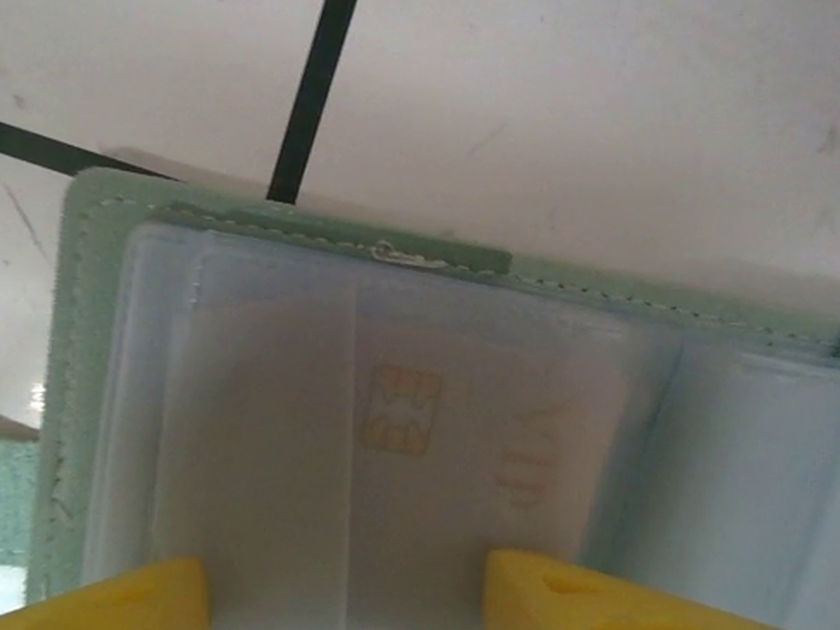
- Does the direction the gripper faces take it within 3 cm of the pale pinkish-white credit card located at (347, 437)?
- Yes
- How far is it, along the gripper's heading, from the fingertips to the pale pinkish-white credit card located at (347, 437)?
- The pale pinkish-white credit card located at (347, 437): 1.0 cm.
